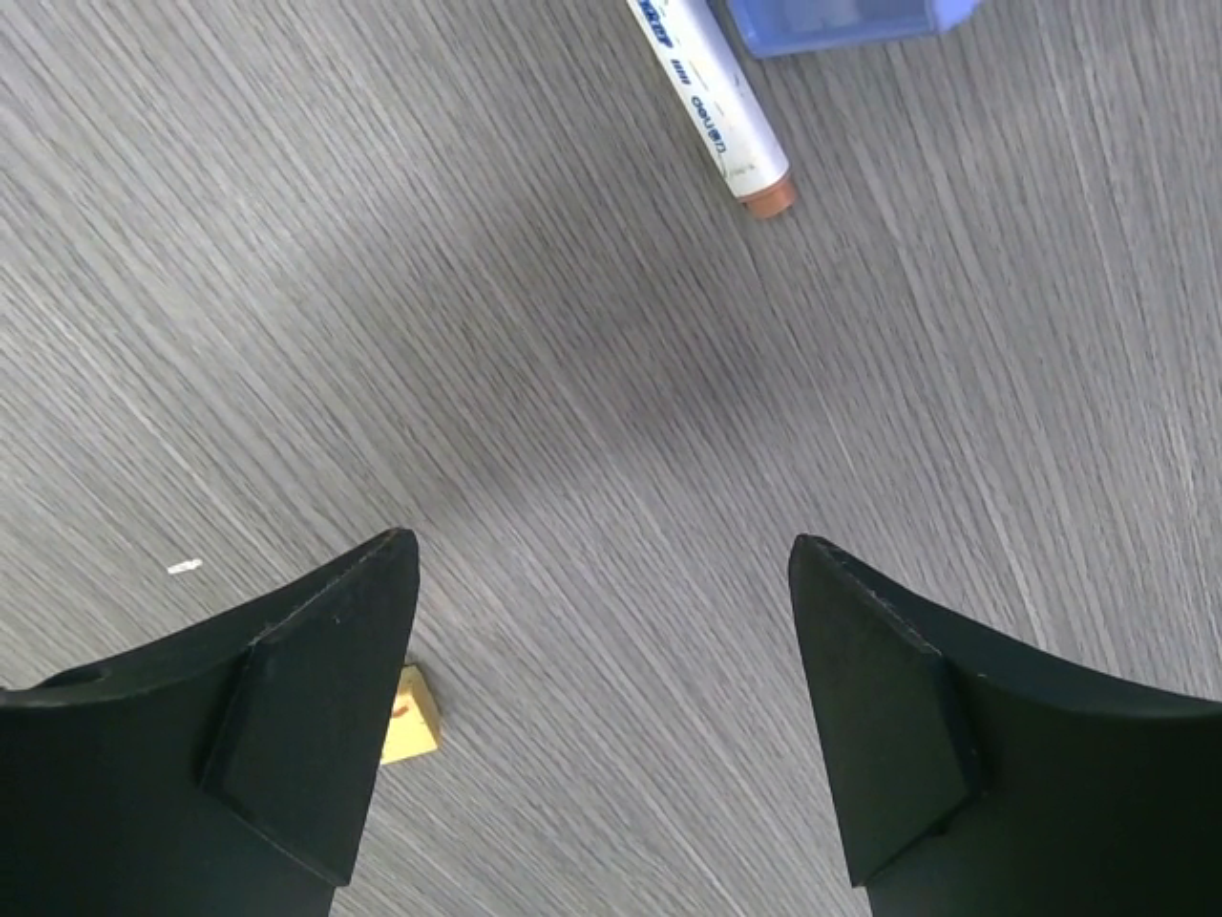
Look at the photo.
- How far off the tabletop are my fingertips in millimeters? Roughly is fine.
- around 42 millimeters
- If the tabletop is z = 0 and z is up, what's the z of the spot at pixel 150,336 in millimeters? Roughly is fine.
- around 0 millimeters
